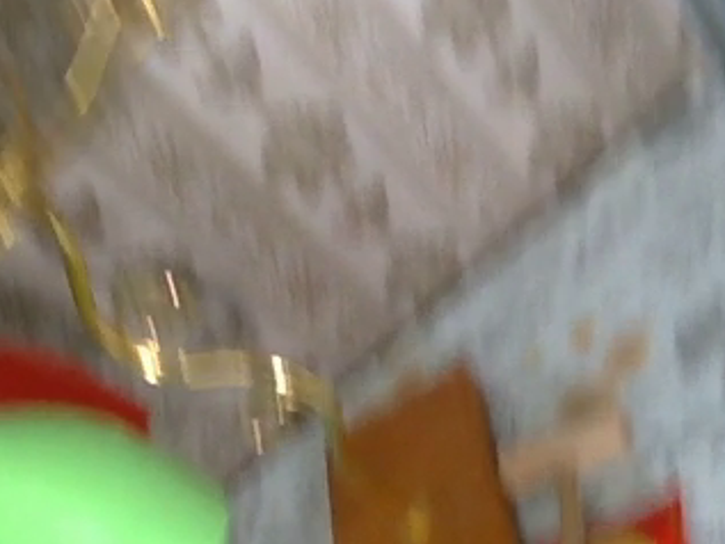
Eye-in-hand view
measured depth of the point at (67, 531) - 0.33 m.
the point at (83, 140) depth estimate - 0.57 m.
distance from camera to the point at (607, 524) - 0.46 m.
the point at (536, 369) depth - 0.57 m.
